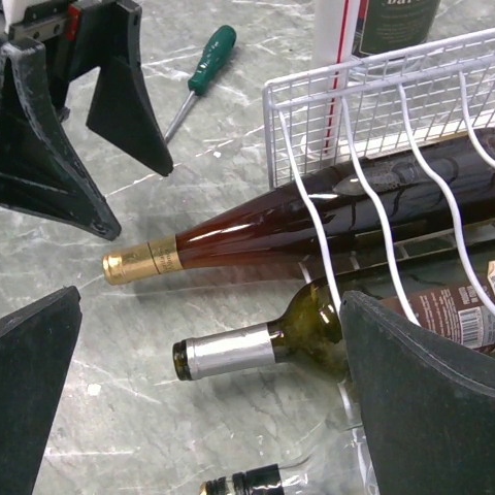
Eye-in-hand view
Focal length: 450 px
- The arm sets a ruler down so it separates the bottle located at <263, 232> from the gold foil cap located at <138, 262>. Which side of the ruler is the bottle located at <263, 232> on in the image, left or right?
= right
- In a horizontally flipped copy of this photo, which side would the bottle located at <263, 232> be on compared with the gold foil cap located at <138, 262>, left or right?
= left
